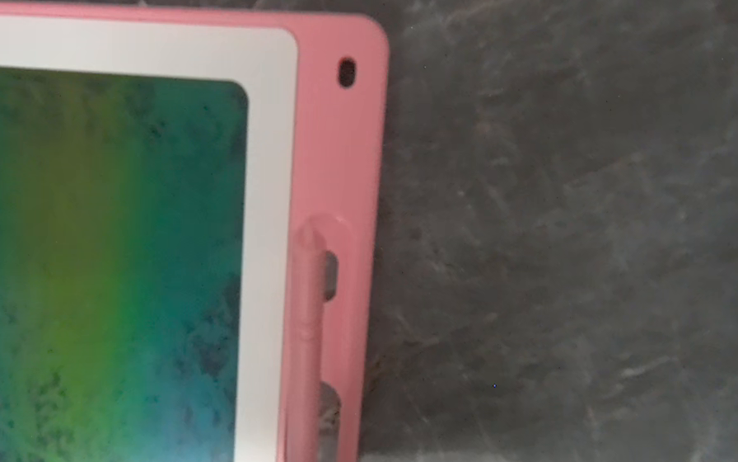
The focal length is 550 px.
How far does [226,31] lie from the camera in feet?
0.323

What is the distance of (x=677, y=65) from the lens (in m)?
0.098

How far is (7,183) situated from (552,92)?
105 millimetres

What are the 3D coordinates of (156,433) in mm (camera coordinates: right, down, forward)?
(-44, 38, 109)

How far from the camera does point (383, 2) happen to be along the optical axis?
9.9 cm

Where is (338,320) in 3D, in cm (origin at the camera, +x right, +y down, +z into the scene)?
(-0.6, 1.6, 10.5)

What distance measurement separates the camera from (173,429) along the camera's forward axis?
109 millimetres

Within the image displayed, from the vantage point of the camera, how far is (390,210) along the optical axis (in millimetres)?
104

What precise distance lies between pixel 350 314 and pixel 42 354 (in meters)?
0.064

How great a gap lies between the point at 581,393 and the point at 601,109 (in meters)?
0.048

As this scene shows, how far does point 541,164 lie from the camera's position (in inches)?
3.99

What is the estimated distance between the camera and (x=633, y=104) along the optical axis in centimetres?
9.9

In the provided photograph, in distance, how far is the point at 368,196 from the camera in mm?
101

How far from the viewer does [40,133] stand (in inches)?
4.05

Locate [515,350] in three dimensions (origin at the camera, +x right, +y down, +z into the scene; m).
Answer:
(0.026, 0.021, 0.106)

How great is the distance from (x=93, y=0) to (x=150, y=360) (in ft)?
0.216

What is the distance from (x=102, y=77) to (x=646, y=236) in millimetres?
103

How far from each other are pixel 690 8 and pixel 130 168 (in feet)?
0.333
